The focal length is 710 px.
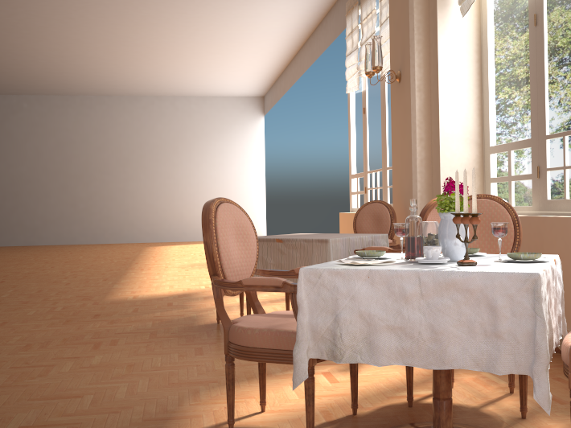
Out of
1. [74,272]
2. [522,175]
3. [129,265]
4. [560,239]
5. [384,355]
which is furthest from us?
[129,265]

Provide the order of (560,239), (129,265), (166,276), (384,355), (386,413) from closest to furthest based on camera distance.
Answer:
(384,355) → (386,413) → (560,239) → (166,276) → (129,265)

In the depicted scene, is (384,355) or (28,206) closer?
(384,355)

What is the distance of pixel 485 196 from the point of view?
3446mm

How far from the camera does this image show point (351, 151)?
31.7 ft

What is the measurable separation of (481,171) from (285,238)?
1.75 m

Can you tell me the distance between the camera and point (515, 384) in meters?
3.48

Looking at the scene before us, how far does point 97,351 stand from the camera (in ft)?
14.8

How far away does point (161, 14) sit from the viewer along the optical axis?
11.3 m

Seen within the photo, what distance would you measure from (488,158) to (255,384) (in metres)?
2.78

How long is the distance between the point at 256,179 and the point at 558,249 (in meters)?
16.0

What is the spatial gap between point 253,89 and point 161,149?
10.1 ft

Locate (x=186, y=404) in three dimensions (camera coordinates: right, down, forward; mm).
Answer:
(-450, 862, 3247)

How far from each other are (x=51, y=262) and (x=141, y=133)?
7.56m

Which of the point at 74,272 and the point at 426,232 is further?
the point at 74,272

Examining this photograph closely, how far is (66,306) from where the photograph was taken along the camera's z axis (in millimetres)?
6706

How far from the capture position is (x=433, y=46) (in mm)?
5517

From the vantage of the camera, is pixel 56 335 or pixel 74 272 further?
pixel 74 272

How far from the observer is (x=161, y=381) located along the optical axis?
3681 mm

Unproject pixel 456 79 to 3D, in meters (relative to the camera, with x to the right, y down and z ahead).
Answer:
(1.31, -1.04, 5.46)

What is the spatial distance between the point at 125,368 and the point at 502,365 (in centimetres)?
248

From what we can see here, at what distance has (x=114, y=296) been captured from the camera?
739 centimetres

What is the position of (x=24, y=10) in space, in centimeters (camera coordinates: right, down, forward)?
(-404, -314, 1103)
